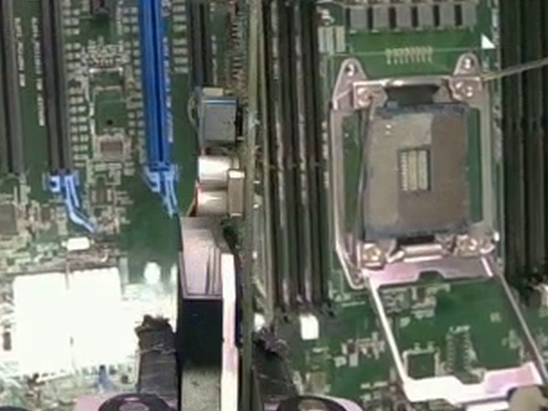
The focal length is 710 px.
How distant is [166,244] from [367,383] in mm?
114

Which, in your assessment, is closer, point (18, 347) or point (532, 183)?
point (18, 347)

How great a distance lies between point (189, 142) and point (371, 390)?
14.2 centimetres

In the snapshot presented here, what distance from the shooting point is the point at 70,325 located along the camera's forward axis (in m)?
0.297

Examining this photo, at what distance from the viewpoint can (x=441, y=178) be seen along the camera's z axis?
33.4 cm

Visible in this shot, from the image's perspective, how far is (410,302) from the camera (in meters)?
0.341

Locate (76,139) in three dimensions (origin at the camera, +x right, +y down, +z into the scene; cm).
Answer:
(-8.3, -2.8, 28.8)

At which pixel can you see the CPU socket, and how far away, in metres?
[414,171], 0.330 metres

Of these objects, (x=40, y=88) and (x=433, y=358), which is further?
(x=433, y=358)

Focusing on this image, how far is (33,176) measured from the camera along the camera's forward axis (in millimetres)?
286

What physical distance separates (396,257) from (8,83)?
18.6 centimetres

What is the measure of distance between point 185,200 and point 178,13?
0.260ft

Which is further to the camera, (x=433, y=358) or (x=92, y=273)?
(x=433, y=358)

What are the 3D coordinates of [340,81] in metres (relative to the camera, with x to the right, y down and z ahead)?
(0.029, -0.055, 0.315)

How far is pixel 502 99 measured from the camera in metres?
0.336

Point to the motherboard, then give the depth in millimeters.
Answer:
(106, 52), 286 millimeters

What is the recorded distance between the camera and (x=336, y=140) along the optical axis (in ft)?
1.044

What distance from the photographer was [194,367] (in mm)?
135

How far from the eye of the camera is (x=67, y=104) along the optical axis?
11.18 inches
